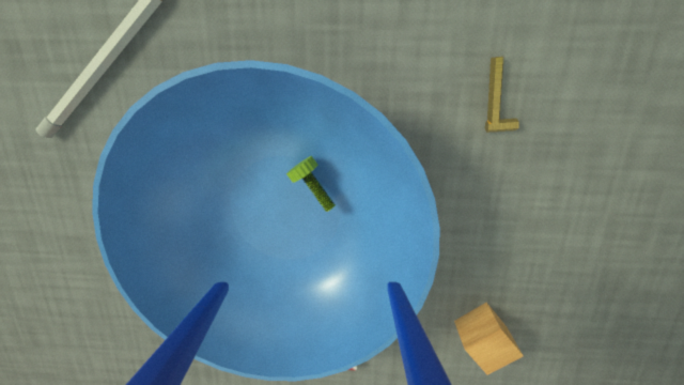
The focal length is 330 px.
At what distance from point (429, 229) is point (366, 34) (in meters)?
0.115

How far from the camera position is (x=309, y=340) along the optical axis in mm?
218

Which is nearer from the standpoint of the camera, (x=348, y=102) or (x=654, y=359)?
(x=348, y=102)

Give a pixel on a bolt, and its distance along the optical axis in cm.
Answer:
(311, 181), 20.2 cm

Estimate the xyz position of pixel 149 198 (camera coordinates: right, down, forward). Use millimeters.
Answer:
(-115, 4, 199)

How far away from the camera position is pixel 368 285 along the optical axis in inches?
8.51

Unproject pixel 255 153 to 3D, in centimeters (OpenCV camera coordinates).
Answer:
(-5.5, -2.5, 21.3)

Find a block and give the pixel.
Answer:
(487,339)

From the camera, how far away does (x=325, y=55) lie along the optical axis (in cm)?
19.6

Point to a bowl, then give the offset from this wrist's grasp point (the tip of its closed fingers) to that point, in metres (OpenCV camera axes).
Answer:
(259,229), offset (-0.047, -0.003, 0.128)

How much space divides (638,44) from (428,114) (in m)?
0.117

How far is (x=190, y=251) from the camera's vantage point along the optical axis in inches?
8.75

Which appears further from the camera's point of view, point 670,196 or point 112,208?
point 670,196

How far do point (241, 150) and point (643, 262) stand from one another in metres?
0.276

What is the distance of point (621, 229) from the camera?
0.711 ft

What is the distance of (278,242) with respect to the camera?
0.233m

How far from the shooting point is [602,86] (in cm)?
19.1

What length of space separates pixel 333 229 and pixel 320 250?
19mm

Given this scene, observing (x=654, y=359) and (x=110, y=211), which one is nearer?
(x=110, y=211)

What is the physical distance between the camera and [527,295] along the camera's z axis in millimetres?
237

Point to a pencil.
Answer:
(97, 66)

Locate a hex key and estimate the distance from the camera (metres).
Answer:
(496, 99), 0.191 metres
